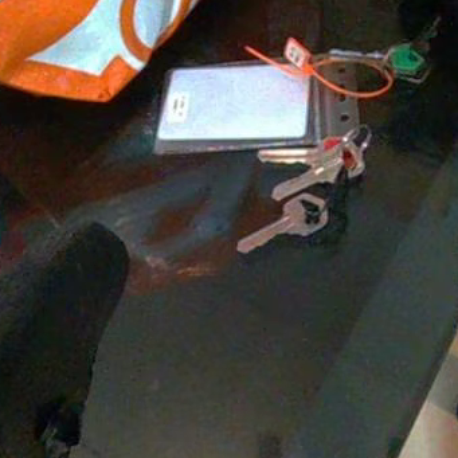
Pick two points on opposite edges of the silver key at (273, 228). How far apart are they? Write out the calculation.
Physical size ≈ 4.5 cm
Edge pixels: (238, 244), (325, 206)
Size in the image = √((325 − 238)² + (244 − 206)²) = 95 px
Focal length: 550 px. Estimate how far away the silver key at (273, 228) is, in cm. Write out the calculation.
Depth = focal length × physical size ÷ size in the image = 550 × 4.5 ÷ 95 = 26.1 cm
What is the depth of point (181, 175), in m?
0.285
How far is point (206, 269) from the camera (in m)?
0.257
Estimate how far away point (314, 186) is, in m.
0.261
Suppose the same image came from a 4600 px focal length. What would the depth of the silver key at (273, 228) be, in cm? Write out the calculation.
Depth = focal length × physical size ÷ size in the image = 4600 × 4.5 ÷ 95 = 217.9 cm
